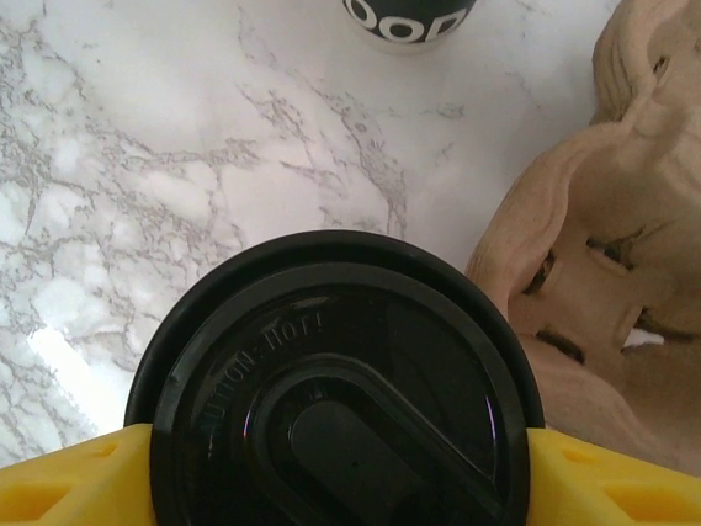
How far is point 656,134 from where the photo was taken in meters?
0.177

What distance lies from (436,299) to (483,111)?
0.170 metres

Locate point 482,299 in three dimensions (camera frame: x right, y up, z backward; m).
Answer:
(0.027, -0.008, -0.101)

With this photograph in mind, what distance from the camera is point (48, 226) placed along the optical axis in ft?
0.698

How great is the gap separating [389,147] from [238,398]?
0.551 ft

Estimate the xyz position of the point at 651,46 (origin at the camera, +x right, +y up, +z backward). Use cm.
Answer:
(11.3, 8.1, -18.5)

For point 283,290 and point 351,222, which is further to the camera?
point 351,222

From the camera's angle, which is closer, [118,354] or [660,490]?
[660,490]

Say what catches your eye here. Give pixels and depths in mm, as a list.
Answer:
- round black lid (336, 400): 87 mm

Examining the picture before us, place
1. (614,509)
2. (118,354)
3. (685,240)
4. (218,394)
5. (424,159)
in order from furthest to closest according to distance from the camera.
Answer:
1. (424,159)
2. (118,354)
3. (685,240)
4. (218,394)
5. (614,509)

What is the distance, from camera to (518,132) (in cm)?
23.5

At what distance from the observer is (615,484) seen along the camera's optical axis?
70 millimetres

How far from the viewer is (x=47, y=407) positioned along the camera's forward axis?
7.85 inches

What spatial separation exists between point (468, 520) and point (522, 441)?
1.7 centimetres

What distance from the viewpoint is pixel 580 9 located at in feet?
0.819

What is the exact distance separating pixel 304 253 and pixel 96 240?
0.516 feet

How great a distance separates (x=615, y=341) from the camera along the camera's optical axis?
0.197 m

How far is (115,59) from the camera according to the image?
22.9cm
